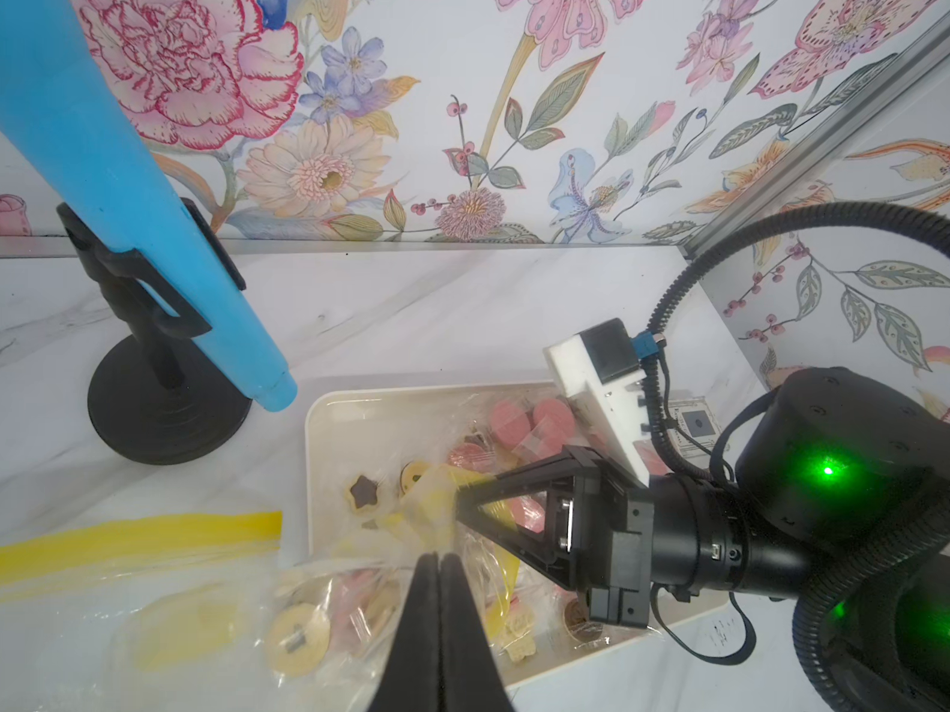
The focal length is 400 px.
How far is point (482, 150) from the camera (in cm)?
42.4
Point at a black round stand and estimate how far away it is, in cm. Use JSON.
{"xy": [161, 426], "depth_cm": 30.1}
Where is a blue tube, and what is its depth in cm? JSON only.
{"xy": [9, 53], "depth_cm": 11.4}
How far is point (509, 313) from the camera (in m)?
0.487
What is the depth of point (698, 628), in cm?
38.3
